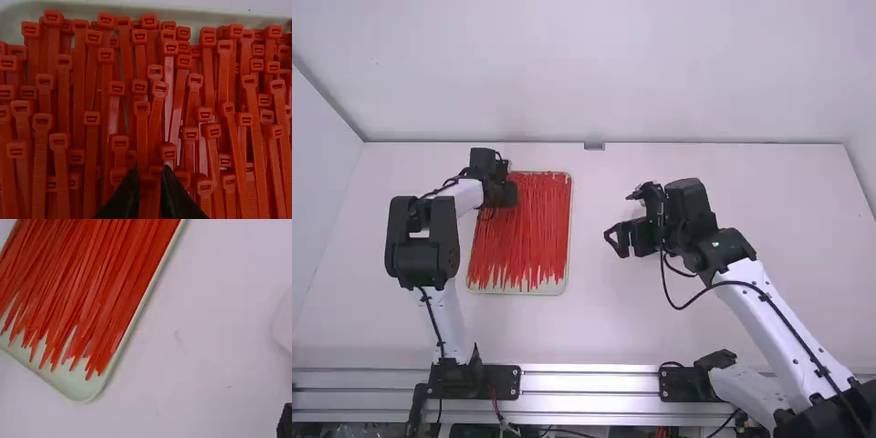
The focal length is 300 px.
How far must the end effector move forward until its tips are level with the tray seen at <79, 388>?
Roughly 213 mm
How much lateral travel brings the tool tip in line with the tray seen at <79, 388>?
66 mm left
